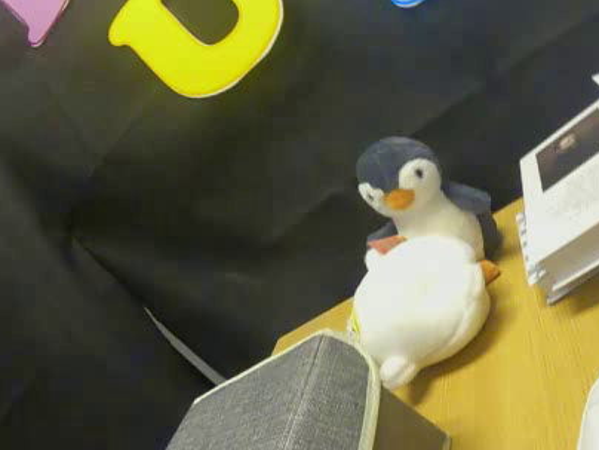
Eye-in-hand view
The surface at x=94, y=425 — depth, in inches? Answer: 35.4 in
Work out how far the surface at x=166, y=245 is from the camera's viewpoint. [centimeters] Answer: 106.5 cm
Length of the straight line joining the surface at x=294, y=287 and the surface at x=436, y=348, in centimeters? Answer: 56.3 cm
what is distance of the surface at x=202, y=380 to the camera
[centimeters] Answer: 114.4 cm
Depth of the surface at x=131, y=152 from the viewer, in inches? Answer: 38.6 in
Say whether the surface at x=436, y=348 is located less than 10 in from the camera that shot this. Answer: no
